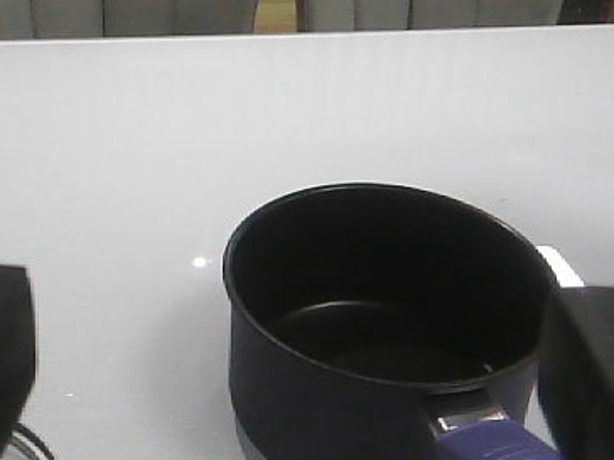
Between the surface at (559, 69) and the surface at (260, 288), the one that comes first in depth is the surface at (260, 288).
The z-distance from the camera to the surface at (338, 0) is 131.1 cm.
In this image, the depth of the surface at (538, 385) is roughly 11.5 cm.
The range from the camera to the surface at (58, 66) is 81.0 cm.
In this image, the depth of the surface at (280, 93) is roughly 79.5 cm.
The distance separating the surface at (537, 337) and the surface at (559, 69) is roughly 55.2 cm.
